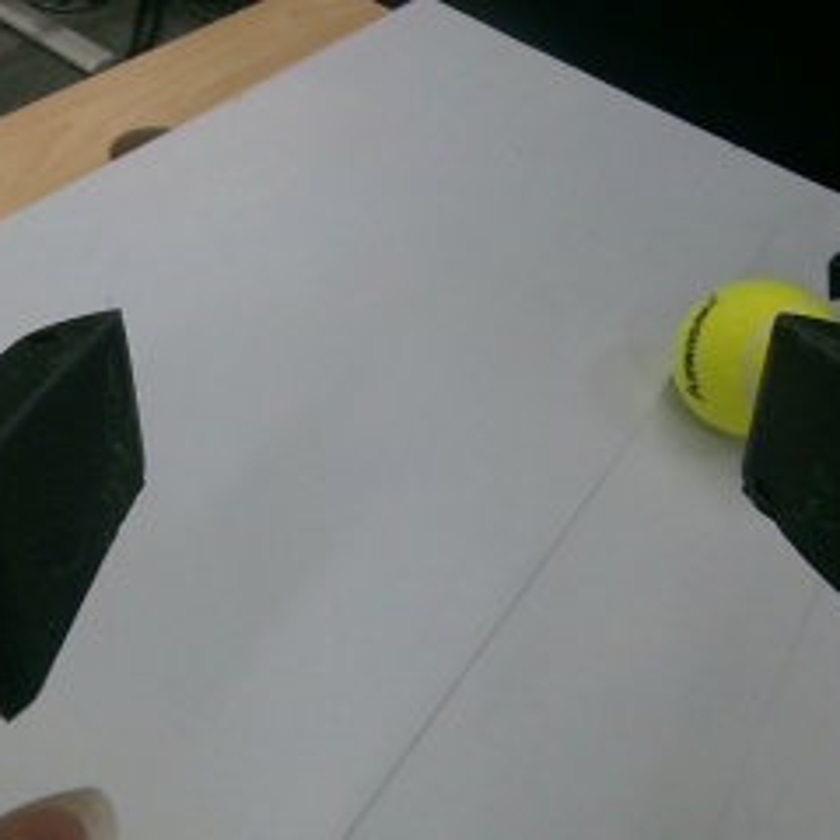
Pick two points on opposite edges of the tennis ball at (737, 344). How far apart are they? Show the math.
Real size ~ 6.3 cm
Edge pixels: (691, 407), (785, 280)
Size in the image = sqrt((785 - 691)**2 + (407 - 280)**2) = 158 px
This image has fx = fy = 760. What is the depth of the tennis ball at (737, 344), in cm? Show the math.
Distance from the camera = focal length * real size / size in the image = 760 * 6.3 / 158 = 30.3 cm
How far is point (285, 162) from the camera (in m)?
0.423
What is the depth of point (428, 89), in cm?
48.5
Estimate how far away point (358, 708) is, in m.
0.250
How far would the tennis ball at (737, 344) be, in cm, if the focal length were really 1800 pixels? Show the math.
Distance from the camera = focal length * real size / size in the image = 1800 * 6.3 / 158 = 71.8 cm
